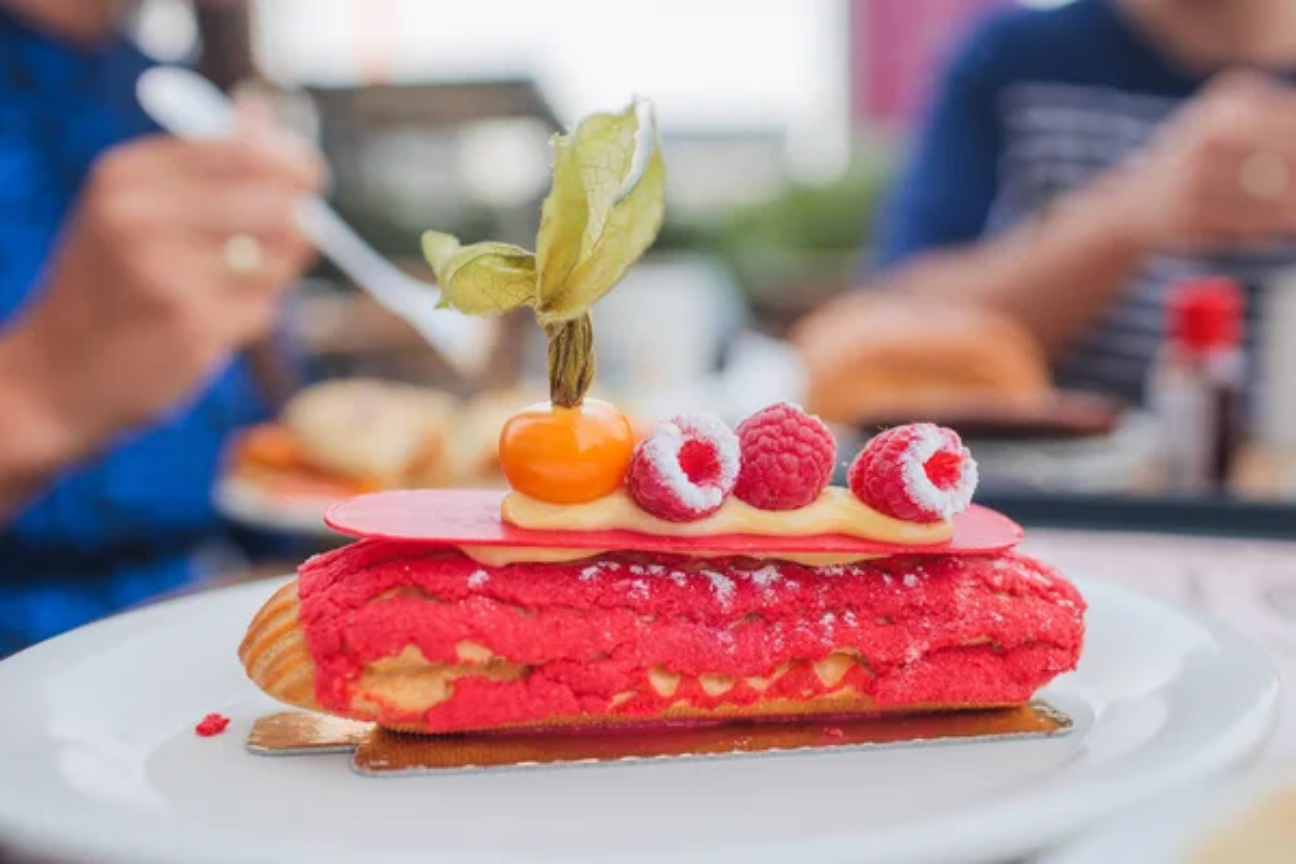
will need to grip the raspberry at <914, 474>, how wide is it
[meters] approx. 0.017 m
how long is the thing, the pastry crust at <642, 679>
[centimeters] approx. 14.8 cm
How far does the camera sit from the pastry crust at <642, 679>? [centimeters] approx. 34.8 cm
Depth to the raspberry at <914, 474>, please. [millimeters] approx. 344 mm
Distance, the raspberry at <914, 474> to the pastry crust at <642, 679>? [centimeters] approx. 6.0 cm
